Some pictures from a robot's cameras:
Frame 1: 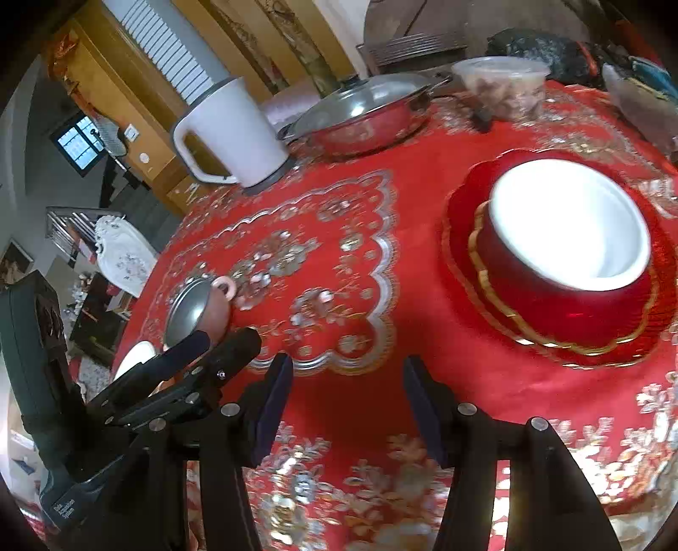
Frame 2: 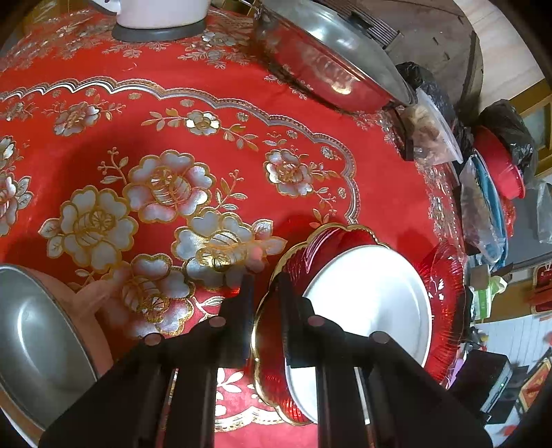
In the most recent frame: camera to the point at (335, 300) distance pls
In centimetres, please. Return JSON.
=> {"estimate_cm": 13.0}
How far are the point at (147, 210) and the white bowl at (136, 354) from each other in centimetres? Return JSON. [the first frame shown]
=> {"estimate_cm": 343.7}
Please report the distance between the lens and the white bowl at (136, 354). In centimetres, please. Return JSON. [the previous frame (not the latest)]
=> {"estimate_cm": 28.9}
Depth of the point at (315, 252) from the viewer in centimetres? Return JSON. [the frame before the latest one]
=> {"estimate_cm": 29.5}
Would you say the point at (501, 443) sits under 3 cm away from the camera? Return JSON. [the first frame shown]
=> {"estimate": false}
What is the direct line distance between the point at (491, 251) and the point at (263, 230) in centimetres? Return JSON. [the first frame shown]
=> {"estimate_cm": 33.3}
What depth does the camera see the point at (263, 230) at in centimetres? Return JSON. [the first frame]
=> {"estimate_cm": 38.8}
